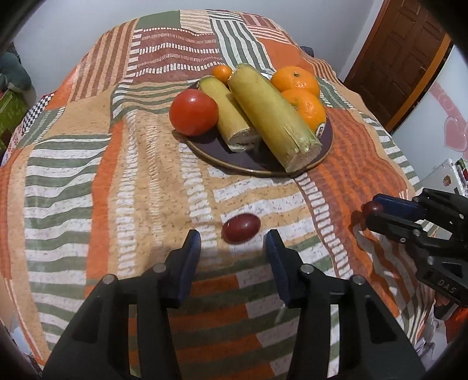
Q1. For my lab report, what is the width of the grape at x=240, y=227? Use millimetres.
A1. 20 millimetres

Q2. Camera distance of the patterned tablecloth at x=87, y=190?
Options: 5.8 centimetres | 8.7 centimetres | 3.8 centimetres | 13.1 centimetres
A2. 13.1 centimetres

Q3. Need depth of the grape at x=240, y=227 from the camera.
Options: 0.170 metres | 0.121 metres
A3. 0.121 metres

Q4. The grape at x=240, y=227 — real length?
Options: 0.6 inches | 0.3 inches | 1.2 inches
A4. 1.2 inches

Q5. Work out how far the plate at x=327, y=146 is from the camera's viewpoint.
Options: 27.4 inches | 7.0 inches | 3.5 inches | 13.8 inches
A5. 7.0 inches

